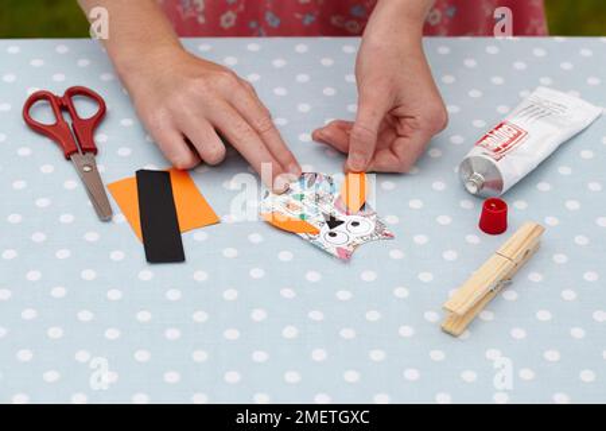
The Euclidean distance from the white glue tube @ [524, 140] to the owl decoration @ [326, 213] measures 0.2 m.
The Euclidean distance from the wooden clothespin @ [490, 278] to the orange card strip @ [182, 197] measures 0.3 m.
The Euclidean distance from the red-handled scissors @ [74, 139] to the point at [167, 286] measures 0.2 m.
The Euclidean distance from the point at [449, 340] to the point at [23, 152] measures 0.4 m.
